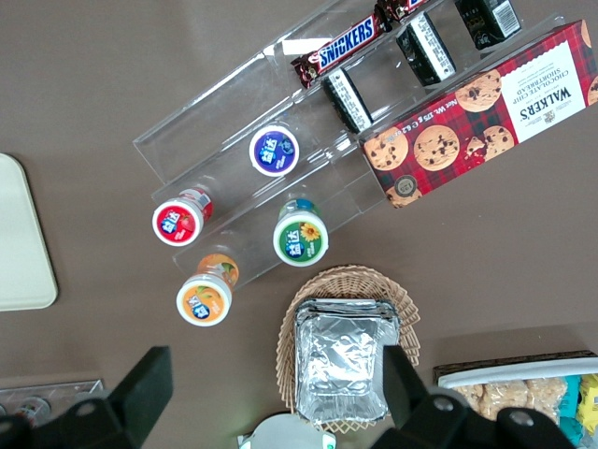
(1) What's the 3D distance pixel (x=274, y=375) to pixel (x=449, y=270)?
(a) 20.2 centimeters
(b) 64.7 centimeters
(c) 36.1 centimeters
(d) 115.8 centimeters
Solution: c
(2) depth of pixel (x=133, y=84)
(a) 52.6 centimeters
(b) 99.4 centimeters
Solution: a
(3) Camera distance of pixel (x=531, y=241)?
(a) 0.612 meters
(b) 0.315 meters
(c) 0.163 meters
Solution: a
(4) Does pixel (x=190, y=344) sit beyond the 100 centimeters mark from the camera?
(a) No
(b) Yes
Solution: a
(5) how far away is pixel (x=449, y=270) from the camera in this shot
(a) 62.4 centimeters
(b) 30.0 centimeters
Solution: a
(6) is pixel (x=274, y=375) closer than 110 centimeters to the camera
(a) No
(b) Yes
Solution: b
